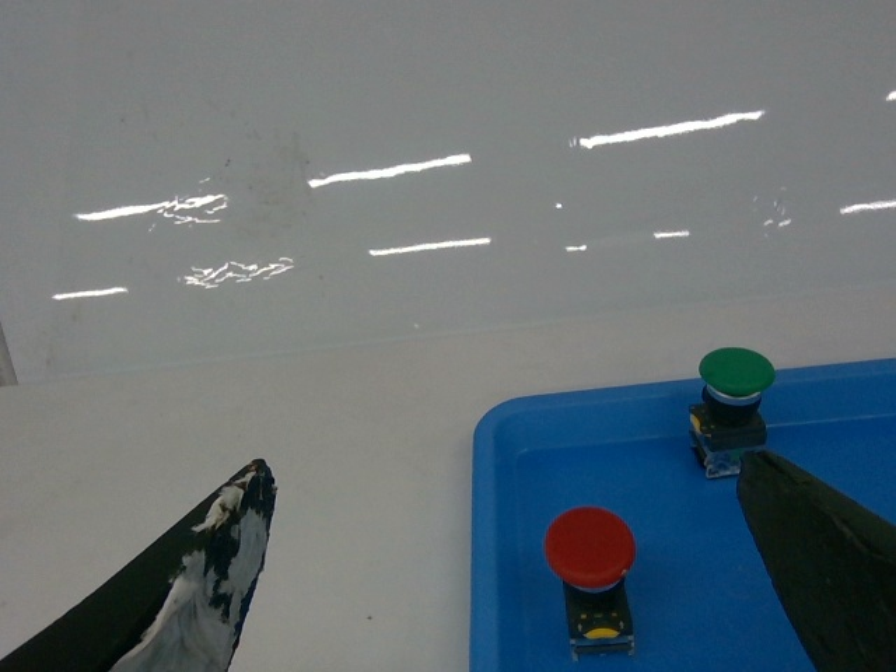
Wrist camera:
After spinning the image half a turn, is the red button near column 590, row 542 on the left-hand side? yes
Which way does the red button near column 590, row 542 slide in the picture if it's pulled toward the green button near column 738, row 371, left or right? right
